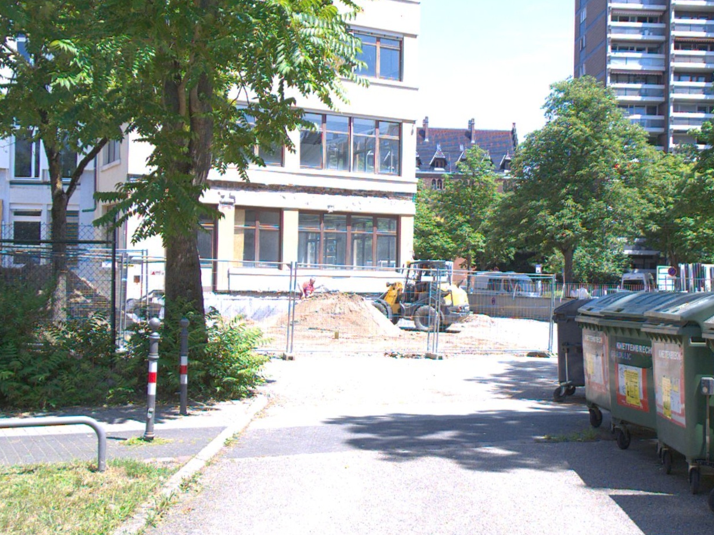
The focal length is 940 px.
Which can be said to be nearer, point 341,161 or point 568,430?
point 568,430

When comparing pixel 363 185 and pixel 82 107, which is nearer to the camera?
pixel 82 107

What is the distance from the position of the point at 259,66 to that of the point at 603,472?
5012mm

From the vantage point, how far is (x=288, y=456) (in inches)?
331

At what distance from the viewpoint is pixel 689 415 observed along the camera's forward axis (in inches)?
276

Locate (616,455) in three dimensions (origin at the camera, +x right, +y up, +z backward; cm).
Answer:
(241, -167, -864)

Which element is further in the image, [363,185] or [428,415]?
[363,185]

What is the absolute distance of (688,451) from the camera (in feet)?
23.5

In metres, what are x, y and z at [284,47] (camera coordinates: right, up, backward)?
(-0.71, 2.06, -9.24)

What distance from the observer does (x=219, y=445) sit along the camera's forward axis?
867 cm

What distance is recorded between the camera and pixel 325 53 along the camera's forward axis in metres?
10.4

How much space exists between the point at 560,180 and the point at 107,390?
43.4 m

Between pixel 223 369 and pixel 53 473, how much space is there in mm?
4984

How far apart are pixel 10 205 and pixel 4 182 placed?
105 centimetres

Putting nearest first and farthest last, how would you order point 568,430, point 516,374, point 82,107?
point 568,430 → point 82,107 → point 516,374

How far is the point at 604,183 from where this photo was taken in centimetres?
5294

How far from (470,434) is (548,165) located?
48087mm

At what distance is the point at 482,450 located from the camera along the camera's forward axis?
8.70m

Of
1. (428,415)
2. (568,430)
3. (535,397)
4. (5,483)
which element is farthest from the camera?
(535,397)

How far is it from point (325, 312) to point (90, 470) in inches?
959

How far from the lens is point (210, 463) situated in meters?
7.80

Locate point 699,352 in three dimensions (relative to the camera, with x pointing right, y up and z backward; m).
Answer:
(2.52, -0.60, -6.83)

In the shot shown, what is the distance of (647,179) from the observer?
52198 mm
